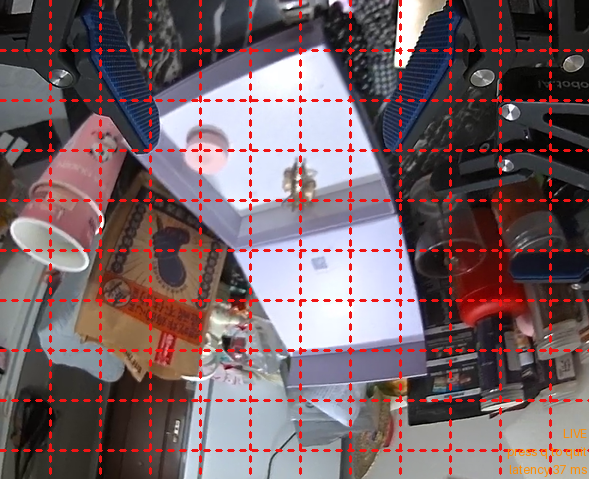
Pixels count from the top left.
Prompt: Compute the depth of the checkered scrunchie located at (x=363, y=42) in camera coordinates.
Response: 25.6 cm.

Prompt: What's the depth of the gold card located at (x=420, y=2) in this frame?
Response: 21.5 cm.

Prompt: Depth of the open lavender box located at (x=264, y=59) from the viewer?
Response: 26.4 cm.

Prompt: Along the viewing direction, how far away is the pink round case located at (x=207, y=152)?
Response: 37.7 cm.

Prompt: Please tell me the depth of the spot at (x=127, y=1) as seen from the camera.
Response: 24.5 cm.

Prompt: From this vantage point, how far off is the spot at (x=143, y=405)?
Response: 333.5 cm.

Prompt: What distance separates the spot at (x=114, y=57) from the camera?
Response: 7.5 cm.

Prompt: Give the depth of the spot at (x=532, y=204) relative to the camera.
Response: 35.7 cm.

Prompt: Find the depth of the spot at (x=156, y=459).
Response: 304.6 cm.

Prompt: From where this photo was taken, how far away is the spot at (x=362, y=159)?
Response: 40.5 cm.

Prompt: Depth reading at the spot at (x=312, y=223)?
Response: 44.1 cm.

